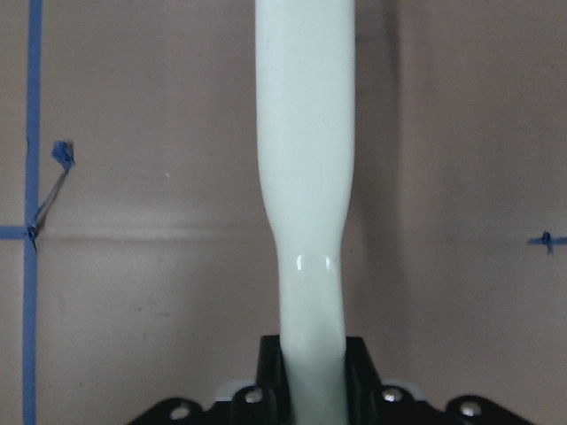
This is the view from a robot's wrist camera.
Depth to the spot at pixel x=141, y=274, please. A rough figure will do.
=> Approx. 12 inches.
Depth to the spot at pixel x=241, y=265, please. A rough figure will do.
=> Approx. 12 inches.
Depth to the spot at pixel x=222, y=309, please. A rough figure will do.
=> Approx. 12 inches.
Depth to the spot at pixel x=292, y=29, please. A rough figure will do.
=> Approx. 6 inches.
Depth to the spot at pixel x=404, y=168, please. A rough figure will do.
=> Approx. 12 inches.
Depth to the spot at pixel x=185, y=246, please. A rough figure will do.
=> Approx. 12 inches.
